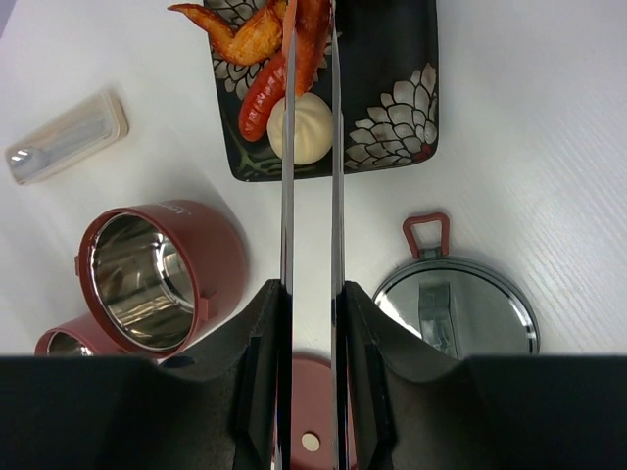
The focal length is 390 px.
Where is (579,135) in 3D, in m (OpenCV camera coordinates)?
(0.187, -0.074, 0.270)

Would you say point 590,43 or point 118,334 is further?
point 118,334

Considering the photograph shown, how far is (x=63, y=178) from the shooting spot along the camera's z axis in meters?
0.489

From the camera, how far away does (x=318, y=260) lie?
1.226 feet

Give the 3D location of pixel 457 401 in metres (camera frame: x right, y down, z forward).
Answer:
(0.014, 0.016, 0.038)

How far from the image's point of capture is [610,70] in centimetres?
25.6

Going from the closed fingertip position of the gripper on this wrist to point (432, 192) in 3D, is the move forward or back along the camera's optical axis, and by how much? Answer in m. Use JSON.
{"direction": "forward", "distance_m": 0.169}

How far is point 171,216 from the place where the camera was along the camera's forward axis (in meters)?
0.335

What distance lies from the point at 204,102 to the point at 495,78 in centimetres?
26.7

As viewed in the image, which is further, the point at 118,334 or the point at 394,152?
the point at 118,334

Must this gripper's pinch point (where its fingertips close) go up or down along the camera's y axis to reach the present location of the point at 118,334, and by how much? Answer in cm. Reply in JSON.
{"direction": "down", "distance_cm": 7.5}

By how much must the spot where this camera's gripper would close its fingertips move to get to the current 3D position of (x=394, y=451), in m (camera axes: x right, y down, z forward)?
(0.015, 0.016, -0.085)

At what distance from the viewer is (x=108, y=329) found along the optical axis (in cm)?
37.5

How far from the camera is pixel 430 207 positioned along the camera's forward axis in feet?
1.055

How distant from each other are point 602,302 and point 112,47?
20.69 inches

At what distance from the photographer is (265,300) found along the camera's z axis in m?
0.118

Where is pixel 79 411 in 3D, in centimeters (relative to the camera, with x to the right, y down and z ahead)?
(-2.0, 1.4, 3.1)

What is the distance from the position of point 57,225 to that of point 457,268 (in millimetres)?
511

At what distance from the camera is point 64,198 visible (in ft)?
1.630

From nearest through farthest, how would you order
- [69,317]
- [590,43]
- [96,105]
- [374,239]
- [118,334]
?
[590,43] < [374,239] < [118,334] < [96,105] < [69,317]

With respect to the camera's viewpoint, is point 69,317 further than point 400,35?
Yes

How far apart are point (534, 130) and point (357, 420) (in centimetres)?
26.8

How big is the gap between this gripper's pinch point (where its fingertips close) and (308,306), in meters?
0.247

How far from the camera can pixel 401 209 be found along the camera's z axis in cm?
33.2

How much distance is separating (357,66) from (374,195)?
107 mm

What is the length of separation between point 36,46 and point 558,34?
548 millimetres

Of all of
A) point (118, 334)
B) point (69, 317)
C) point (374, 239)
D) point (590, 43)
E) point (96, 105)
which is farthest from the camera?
point (69, 317)
